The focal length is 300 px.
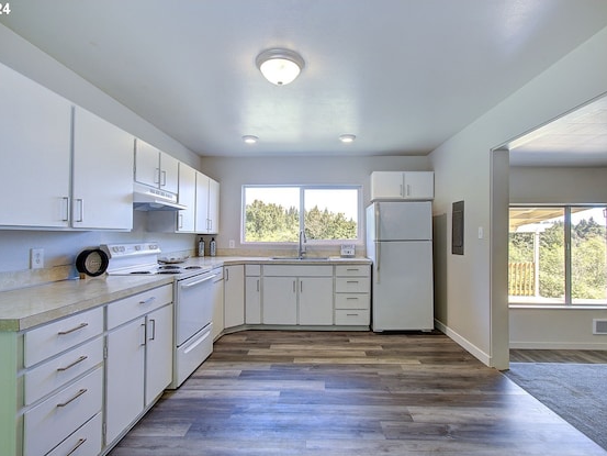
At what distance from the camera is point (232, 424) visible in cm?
198

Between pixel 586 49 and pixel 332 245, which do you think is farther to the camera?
pixel 332 245

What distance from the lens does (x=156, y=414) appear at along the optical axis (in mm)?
2101

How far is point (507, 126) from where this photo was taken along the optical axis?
8.28 feet

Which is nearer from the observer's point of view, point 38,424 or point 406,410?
point 38,424

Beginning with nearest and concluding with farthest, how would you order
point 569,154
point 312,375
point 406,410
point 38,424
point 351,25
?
point 38,424 < point 351,25 < point 406,410 < point 312,375 < point 569,154

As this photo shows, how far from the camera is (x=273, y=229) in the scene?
4585 mm

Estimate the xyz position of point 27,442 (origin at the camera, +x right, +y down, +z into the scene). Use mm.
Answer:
(-1063, 828, 1199)

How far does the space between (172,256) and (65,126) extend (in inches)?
87.1

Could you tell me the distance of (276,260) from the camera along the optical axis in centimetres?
393

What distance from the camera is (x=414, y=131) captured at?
343cm

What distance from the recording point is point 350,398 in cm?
228

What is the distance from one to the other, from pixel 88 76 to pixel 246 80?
1170mm

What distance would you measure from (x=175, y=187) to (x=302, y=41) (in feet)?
6.55

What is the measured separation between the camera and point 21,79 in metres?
1.50

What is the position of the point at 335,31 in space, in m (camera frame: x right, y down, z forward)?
(0.18, -1.13, 1.73)

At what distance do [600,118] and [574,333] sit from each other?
9.32 feet

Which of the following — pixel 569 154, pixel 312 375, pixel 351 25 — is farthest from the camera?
pixel 569 154

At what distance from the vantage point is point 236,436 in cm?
187

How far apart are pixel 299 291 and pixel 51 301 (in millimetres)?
2739

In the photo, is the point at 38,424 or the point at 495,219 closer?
the point at 38,424

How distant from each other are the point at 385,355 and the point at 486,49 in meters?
2.75

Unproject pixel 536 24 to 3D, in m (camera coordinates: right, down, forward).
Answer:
(1.29, -1.12, 1.64)
